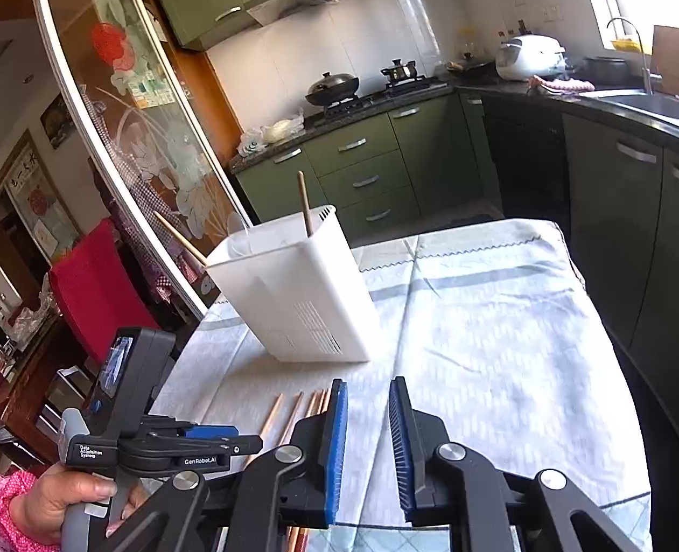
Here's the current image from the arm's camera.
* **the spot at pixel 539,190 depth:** 42in.
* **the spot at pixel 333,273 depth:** 11in.
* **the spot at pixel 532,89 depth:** 32in.
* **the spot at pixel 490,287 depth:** 14in.
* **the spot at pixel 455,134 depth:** 63in.
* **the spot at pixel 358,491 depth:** 9in.
